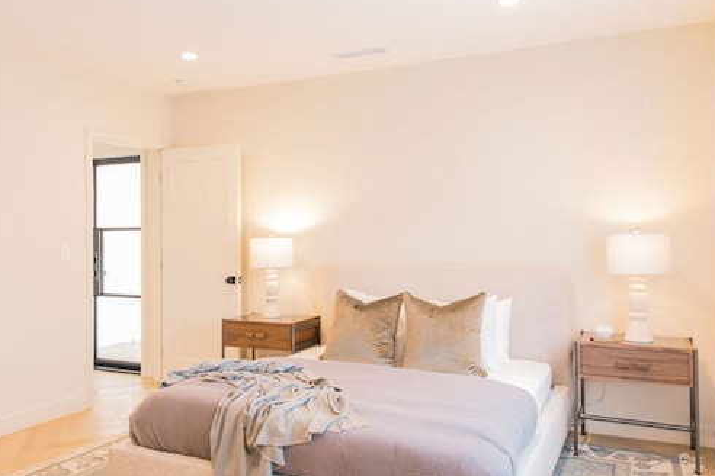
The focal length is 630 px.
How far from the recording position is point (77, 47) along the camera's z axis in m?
4.07

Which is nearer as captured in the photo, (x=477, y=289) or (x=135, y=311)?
(x=477, y=289)

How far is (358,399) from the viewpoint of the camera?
9.64 ft

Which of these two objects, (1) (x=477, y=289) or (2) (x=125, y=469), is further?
(1) (x=477, y=289)

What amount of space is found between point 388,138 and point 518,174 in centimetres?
101

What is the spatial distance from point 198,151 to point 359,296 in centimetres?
205

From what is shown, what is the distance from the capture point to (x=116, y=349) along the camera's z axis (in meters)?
6.84

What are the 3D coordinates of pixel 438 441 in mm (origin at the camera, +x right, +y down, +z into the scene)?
(306, 780, 2426)

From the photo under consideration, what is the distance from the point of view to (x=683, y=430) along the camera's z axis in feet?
12.2

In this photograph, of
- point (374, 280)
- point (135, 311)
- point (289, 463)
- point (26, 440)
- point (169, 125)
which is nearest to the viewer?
point (289, 463)

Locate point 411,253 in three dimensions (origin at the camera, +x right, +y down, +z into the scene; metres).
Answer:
(0.40, 0.11, 4.73)

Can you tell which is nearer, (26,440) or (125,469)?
(125,469)

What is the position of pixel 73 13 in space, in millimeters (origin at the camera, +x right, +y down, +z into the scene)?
(-1634, -1293, 3486)

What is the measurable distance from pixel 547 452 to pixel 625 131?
2.19m

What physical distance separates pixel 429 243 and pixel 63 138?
2.87 metres

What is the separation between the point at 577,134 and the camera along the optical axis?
4.29 m

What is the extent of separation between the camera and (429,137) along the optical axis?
15.4 feet

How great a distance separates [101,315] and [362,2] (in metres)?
4.94

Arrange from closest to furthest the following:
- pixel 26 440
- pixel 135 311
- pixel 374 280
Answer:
1. pixel 26 440
2. pixel 374 280
3. pixel 135 311

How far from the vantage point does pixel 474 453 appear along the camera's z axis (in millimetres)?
2362

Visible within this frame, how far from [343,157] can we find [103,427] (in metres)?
2.68

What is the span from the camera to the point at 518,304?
4.29 meters

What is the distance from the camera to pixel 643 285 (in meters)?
3.93
